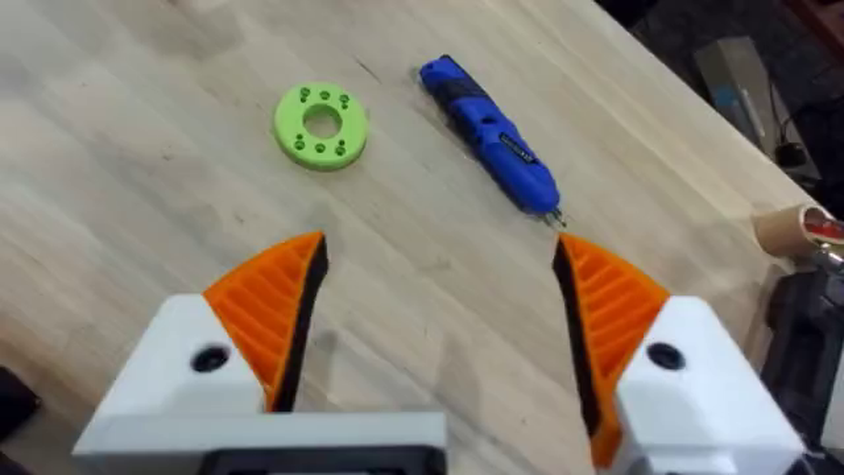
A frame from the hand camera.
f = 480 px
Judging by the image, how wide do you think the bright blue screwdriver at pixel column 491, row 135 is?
52 millimetres.
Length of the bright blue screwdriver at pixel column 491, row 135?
223 millimetres.
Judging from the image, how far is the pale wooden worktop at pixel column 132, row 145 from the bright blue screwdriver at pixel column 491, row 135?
339 millimetres.
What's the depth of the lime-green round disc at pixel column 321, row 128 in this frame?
486 millimetres.
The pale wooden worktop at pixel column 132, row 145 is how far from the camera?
437 millimetres.
